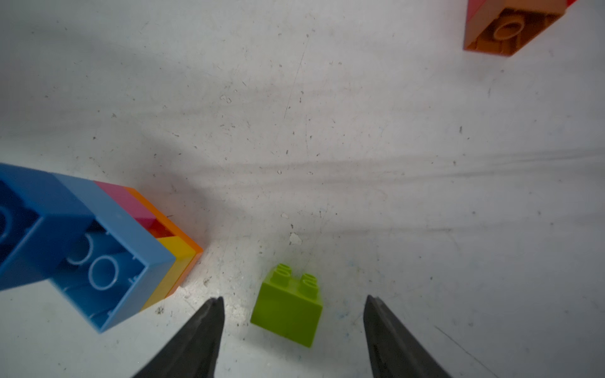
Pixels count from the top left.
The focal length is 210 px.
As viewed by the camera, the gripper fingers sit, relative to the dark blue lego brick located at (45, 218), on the right.
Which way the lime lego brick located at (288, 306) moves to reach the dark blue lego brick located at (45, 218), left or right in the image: left.
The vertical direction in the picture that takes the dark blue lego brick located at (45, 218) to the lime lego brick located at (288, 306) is down.
